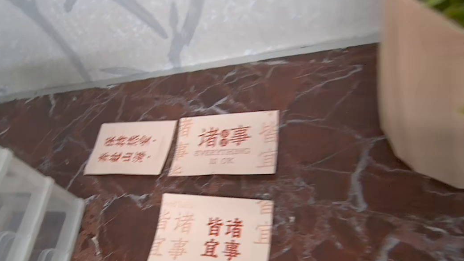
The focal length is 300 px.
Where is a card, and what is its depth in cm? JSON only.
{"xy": [214, 233], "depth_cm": 36.1}
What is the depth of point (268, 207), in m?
0.348
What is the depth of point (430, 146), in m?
0.260
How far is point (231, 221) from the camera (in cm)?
35.9
